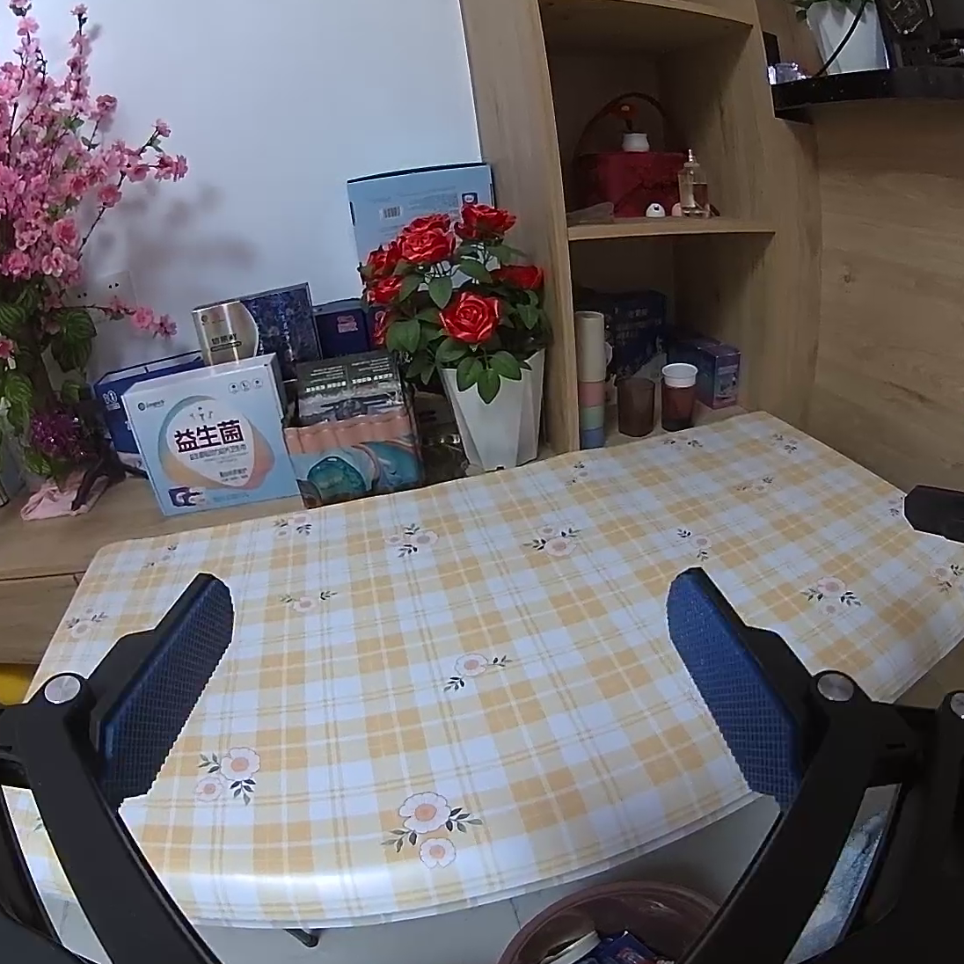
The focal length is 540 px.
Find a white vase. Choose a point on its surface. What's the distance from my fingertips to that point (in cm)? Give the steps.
Where the fingertips would meet: pixel (444, 560), depth: about 13.1 cm
White vase: pixel (495, 432), depth: about 84.9 cm
Ahead = object depth - fingertip depth = 84.9 - 13.1 = 71.8 cm
Right of the fingertips: about 7.8 cm
Down from the fingertips: about -1.4 cm
Total distance = sqrt(ahead^2 + right^2 + down^2) = sqrt(71.8^2 + 7.8^2 + (-1.4)^2) = 72.2 cm
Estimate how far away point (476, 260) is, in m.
0.70
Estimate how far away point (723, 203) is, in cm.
88.8
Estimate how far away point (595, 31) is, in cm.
75.6
